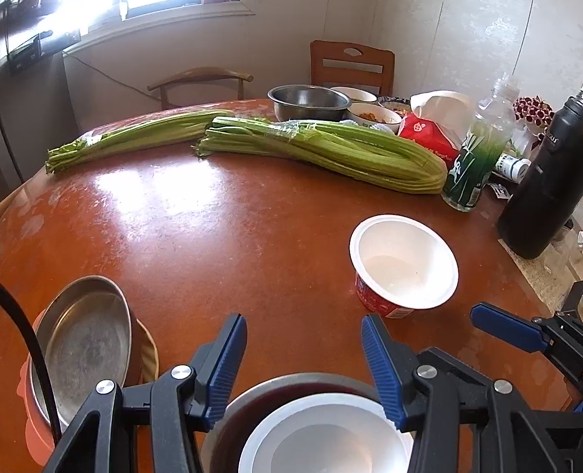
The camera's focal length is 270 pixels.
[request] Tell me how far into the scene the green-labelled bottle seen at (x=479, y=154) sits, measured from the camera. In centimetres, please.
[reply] ~30.0 cm
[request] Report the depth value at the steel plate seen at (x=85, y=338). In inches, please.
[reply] ~6.7 in
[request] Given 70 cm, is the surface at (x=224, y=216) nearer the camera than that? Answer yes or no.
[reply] yes
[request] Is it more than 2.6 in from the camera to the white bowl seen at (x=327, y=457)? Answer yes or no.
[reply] yes
